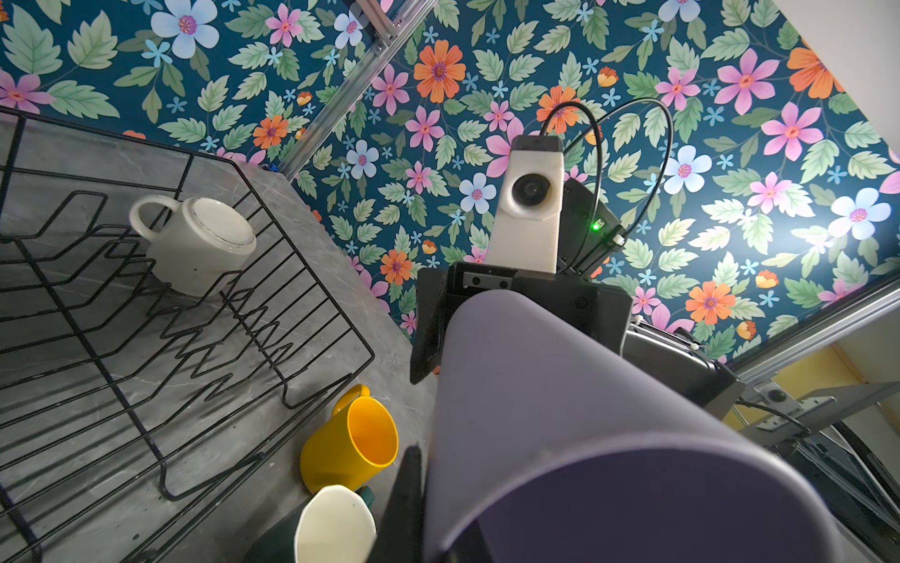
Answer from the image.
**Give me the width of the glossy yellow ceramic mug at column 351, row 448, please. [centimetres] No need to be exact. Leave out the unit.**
8

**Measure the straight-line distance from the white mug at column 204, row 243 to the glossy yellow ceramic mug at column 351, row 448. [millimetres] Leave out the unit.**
259

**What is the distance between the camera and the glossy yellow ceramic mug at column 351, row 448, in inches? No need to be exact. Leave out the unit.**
13

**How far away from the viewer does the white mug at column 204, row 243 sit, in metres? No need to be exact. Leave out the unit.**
0.34

